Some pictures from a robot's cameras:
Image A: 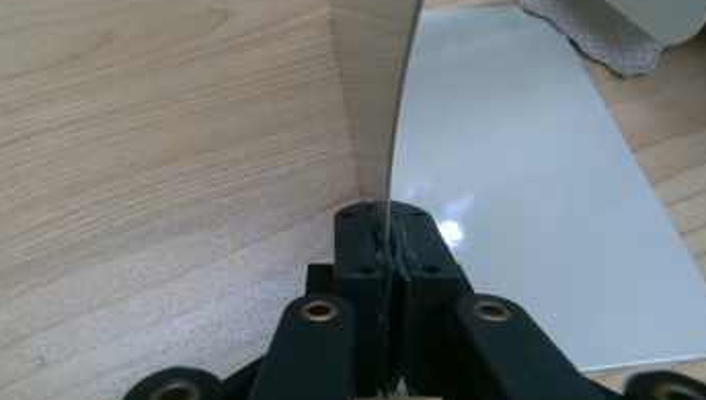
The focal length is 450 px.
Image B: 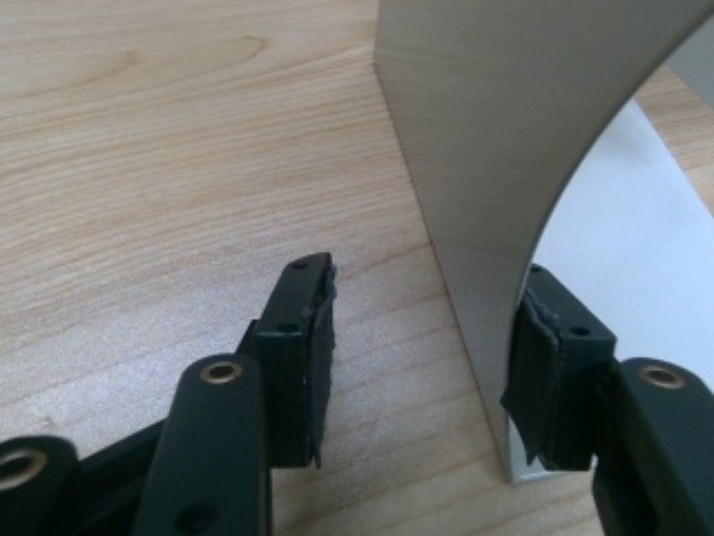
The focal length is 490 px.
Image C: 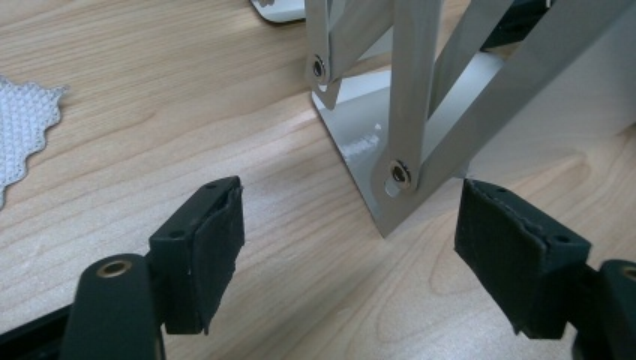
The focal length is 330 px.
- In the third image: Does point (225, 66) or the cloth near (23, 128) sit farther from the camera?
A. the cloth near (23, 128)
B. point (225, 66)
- B
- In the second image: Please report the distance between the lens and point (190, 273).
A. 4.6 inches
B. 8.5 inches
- A
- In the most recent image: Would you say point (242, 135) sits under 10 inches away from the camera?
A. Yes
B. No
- A
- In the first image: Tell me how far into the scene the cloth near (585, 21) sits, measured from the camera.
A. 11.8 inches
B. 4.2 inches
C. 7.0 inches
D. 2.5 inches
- C
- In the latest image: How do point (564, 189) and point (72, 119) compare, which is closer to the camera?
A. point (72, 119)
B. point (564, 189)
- A
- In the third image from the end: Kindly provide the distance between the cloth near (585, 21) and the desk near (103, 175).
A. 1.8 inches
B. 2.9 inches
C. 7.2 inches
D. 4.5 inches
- C
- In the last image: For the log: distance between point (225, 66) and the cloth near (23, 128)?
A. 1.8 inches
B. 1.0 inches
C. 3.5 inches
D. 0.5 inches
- C
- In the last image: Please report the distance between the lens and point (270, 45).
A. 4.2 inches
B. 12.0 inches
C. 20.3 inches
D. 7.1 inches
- D
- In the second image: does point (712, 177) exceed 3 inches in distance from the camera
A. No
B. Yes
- B
